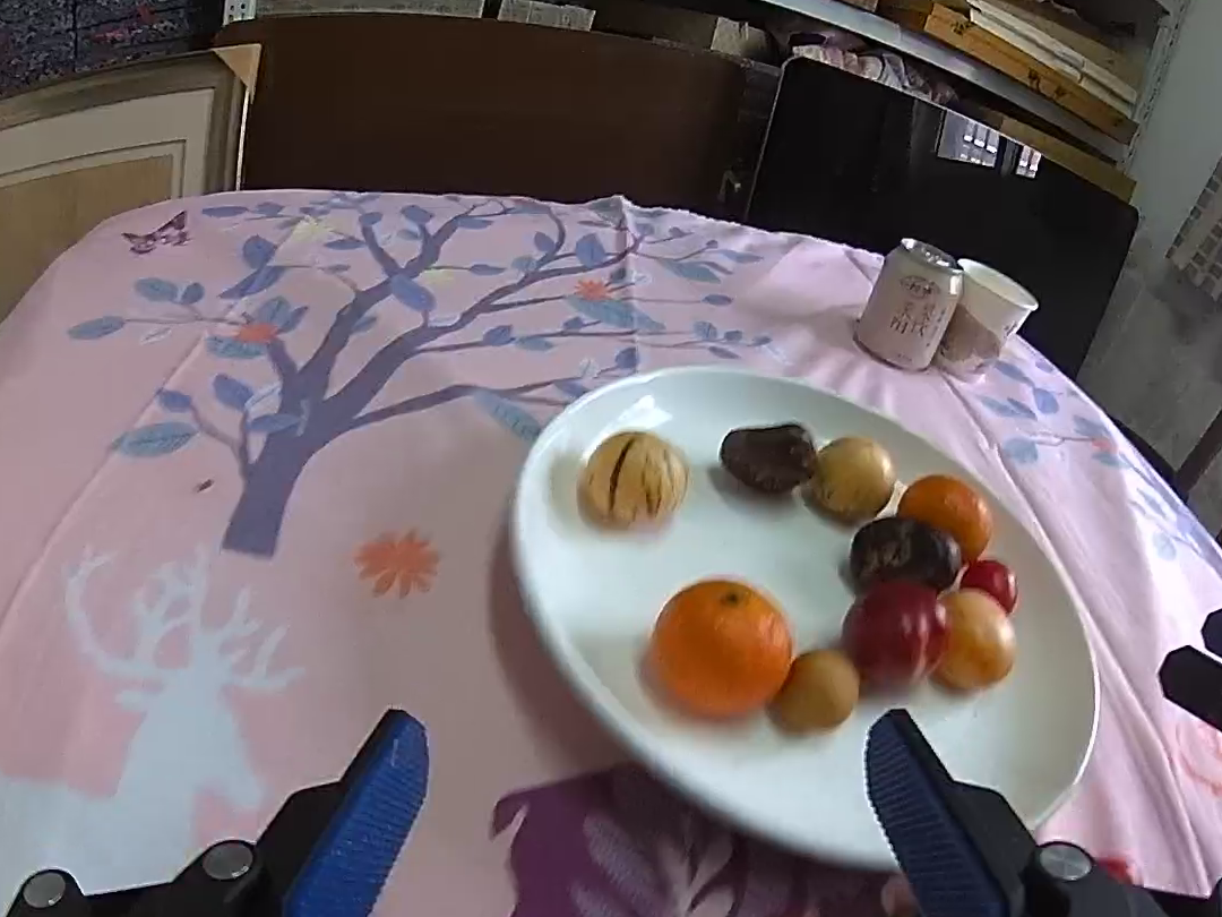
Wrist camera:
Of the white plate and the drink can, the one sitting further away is the drink can.
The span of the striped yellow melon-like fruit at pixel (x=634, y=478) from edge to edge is 43 millimeters.
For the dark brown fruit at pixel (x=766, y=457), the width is 45 millimeters.
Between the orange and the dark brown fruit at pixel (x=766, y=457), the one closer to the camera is the orange.
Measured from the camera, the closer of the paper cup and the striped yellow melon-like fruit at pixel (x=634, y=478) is the striped yellow melon-like fruit.
